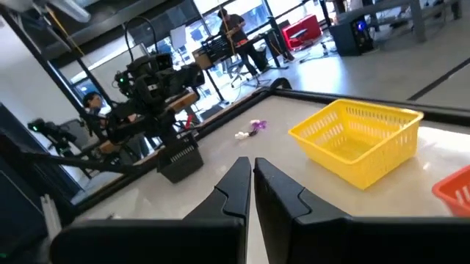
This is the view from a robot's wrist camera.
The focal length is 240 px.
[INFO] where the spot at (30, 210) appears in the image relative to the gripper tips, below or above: Below.
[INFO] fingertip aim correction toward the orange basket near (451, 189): Right 16.8 cm, down 5.7 cm.
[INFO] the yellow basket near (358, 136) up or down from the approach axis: Down.
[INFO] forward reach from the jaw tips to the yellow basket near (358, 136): 26.3 cm.
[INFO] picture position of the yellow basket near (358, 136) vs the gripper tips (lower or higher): Higher.
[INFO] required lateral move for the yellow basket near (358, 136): Right.
